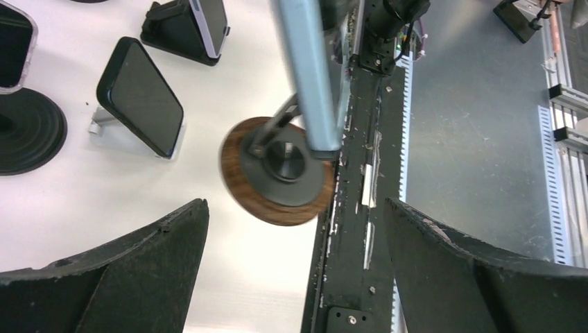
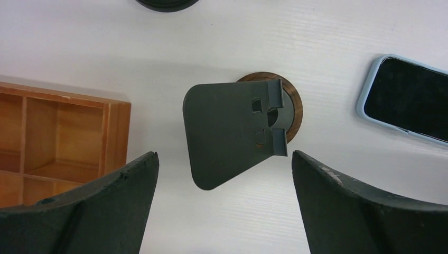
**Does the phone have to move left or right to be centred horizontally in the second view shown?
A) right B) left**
B

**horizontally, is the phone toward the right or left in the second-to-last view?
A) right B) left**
B

